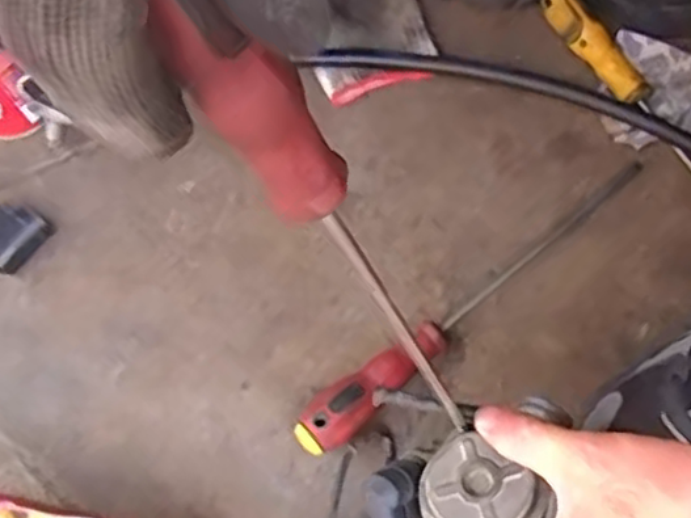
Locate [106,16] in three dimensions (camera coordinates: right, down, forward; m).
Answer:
(-0.038, -0.039, 0.142)

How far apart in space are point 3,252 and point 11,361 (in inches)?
2.87

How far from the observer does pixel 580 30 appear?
60.9 centimetres

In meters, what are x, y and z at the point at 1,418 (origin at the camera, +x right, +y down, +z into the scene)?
(-0.221, 0.106, 0.563)

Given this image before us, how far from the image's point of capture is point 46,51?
14.4 cm

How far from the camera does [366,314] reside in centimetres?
54.5

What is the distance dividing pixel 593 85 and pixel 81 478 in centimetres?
45.5

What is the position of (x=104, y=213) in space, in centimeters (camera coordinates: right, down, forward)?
(-16.2, -3.0, 59.3)

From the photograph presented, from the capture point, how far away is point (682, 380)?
17.50 inches

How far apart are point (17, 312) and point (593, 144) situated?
42.5 centimetres

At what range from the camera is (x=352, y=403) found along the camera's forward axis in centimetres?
49.9

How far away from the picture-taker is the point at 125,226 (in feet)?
1.929

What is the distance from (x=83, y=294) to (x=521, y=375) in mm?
300

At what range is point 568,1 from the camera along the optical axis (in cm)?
61.5

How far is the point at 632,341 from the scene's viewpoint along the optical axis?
53.1cm

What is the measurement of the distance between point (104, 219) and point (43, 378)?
114 millimetres

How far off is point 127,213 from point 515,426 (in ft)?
1.102

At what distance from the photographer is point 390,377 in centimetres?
51.0
